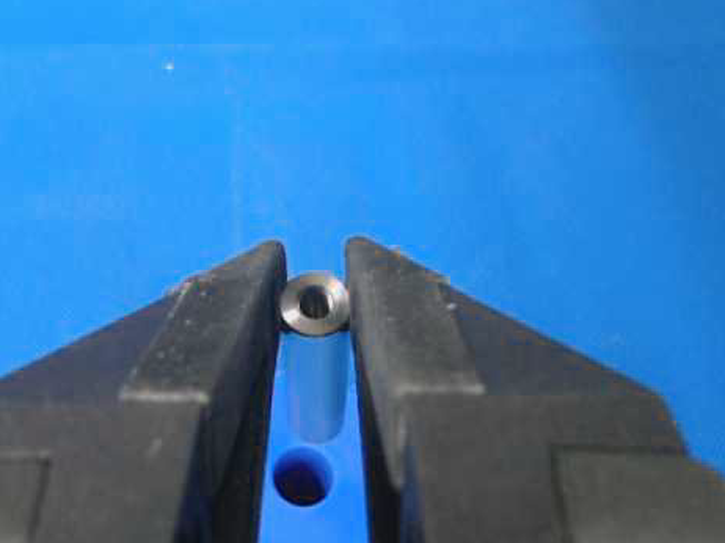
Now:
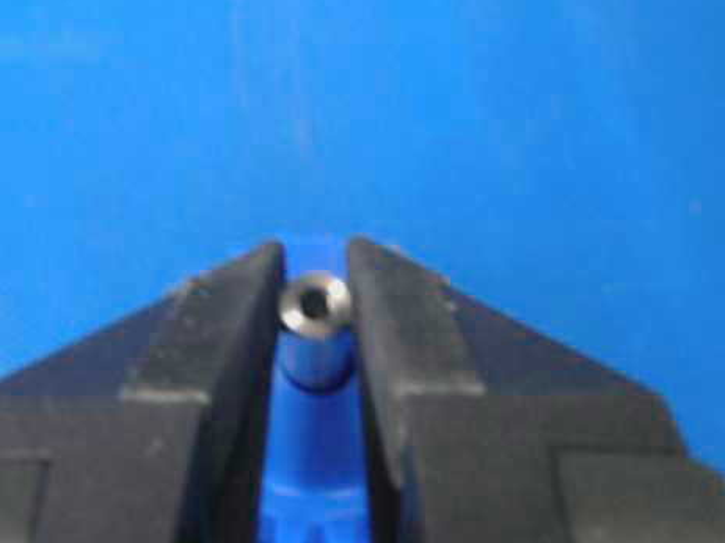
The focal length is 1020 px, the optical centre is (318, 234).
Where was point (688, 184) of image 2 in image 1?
[611, 321]
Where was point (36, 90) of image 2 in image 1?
[72, 244]
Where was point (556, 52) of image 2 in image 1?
[502, 210]
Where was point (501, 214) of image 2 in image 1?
hidden
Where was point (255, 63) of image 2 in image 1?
[251, 221]
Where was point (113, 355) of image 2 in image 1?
on the gripper
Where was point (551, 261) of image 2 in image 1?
hidden
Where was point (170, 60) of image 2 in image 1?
[181, 219]
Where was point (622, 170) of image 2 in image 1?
[556, 309]
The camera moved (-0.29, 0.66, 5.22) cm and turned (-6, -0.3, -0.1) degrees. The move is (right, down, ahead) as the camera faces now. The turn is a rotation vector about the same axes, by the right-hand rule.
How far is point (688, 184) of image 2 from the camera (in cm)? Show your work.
Same point in image 1: (611, 321)
Lens distortion: small
With the camera's turn undone = (611, 321) rotated by (6, 0.3, 0.1) degrees = (616, 215)
Disparity in x = 616 - 688 = -72 px
Pixels from centre = 616 - 318 = 298 px
Depth = (focal length × move right - pixels from centre × move ahead) / disparity = (1020 × (-0.29) - 298 × 5.22) / (-72) = (-295.8 - 1555.56) / (-72) = -1851.36 / (-72) = 25.7 cm
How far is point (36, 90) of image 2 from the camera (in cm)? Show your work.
Same point in image 1: (72, 244)
Lens distortion: small
With the camera's turn undone = (72, 244) rotated by (6, 0.3, 0.1) degrees = (77, 137)
Disparity in y = 137 - 90 = 47 px
Pixels from centre = 137 - 234 = -97 px
Depth = (focal length × move down - pixels from centre × move ahead) / disparity = (1020 × 0.66 - (-97) × 5.22) / 47 = (673.2 - (-506.34)) / 47 = 1179.54 / 47 = 25.1 cm
